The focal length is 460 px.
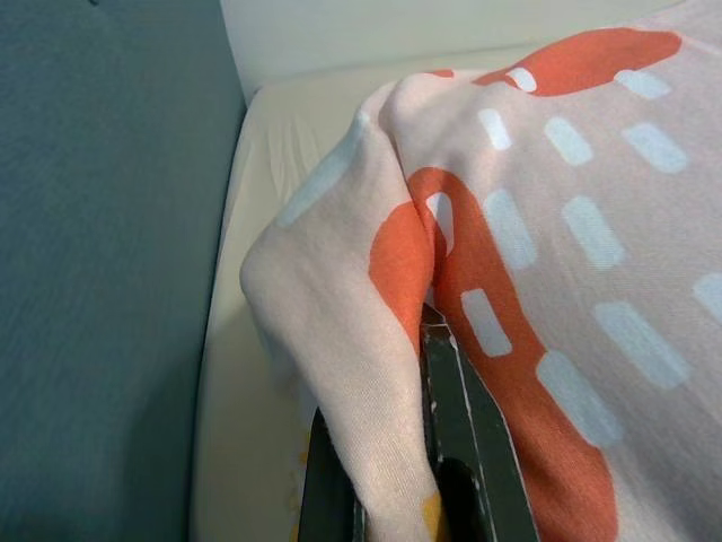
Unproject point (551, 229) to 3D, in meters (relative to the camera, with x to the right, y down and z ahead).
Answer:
(0.040, -0.009, 0.098)

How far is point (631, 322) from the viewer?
8.5 cm

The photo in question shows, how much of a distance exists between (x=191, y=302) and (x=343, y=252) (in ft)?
1.307

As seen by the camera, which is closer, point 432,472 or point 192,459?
point 432,472

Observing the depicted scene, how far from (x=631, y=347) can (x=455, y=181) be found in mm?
51

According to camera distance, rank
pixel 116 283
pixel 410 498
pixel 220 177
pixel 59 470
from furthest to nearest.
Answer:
pixel 220 177 → pixel 116 283 → pixel 59 470 → pixel 410 498

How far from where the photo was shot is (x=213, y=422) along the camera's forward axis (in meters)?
0.377

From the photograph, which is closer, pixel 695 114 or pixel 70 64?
pixel 695 114

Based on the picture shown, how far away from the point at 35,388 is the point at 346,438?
0.815 ft

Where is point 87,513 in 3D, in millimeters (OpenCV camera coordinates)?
(-164, 144, 269)

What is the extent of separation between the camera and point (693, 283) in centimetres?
8.6

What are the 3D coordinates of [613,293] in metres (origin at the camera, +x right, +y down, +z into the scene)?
(0.048, 0.004, 0.088)

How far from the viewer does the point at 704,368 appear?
0.078 metres

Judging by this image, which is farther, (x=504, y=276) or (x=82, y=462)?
(x=82, y=462)

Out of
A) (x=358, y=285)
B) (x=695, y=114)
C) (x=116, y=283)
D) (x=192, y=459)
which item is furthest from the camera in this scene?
(x=192, y=459)

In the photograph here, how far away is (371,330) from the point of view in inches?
3.03

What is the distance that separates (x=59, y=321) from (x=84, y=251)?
0.049 metres

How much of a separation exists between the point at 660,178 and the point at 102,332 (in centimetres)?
31.8

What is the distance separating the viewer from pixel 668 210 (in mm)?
96

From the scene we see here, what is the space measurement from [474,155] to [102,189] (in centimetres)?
29.1

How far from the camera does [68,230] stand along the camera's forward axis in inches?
10.91

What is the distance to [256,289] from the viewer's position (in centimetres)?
9.7

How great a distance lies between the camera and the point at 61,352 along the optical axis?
0.862 ft
